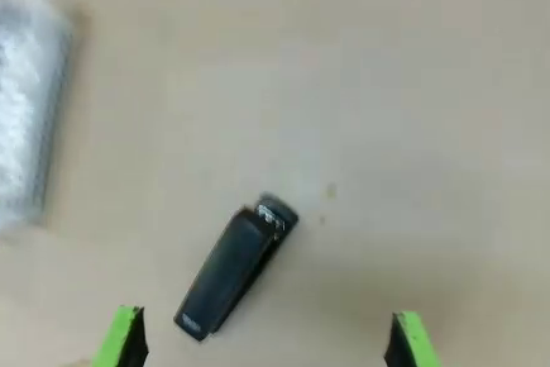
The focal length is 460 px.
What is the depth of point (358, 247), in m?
0.323
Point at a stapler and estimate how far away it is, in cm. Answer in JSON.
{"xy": [235, 267], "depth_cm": 29.2}
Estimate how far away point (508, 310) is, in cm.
29.0
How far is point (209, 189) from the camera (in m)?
0.356
